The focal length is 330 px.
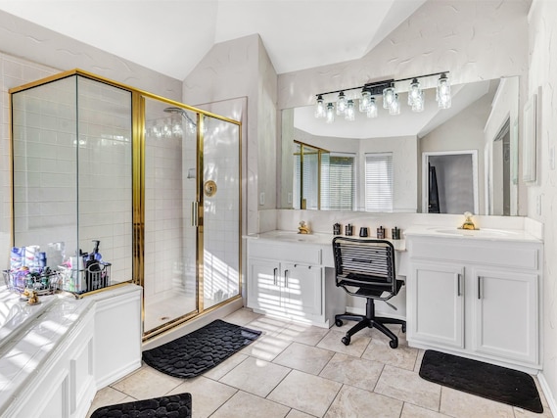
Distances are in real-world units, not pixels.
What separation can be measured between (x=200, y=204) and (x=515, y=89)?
283cm

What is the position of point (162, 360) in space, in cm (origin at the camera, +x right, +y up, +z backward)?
(-82, -108, -237)

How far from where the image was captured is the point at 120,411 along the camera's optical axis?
1.85 m

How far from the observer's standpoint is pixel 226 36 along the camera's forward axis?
11.6 feet

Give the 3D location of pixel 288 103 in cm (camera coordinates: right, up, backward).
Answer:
(11, 117, -365)

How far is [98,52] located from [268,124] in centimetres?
168

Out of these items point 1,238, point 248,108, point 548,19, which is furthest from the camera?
point 248,108

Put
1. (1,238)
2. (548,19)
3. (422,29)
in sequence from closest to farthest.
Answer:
(548,19), (1,238), (422,29)

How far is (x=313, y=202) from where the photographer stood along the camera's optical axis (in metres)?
3.50

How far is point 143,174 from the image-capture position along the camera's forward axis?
2498 millimetres

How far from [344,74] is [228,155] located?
142cm

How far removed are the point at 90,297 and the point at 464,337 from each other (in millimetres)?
2529

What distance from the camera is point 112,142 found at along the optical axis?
8.18ft

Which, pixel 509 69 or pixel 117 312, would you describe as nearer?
pixel 117 312

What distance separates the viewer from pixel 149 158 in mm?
2768

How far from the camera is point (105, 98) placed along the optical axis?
2.36 m

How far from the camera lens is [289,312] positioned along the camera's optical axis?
310 cm

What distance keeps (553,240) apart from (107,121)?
303 cm

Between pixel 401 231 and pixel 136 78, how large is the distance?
3.00 m

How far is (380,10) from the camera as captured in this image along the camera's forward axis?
2.85 metres

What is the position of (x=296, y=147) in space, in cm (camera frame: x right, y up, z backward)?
(19, 67, -359)

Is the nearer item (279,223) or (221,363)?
(221,363)
